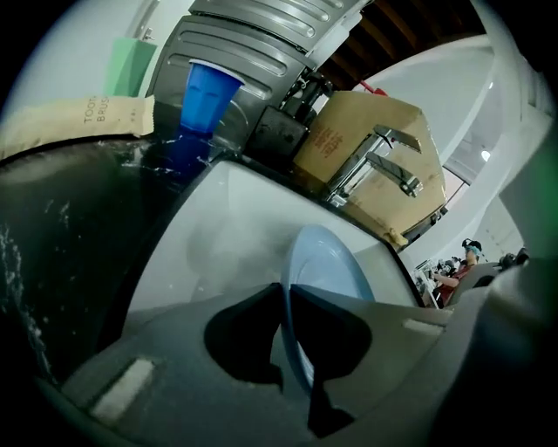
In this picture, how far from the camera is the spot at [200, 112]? ~11.1 cm
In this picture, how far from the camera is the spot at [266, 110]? ~13.5 cm
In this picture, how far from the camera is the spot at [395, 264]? ~26.6 cm
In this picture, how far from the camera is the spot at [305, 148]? ~55.5 cm
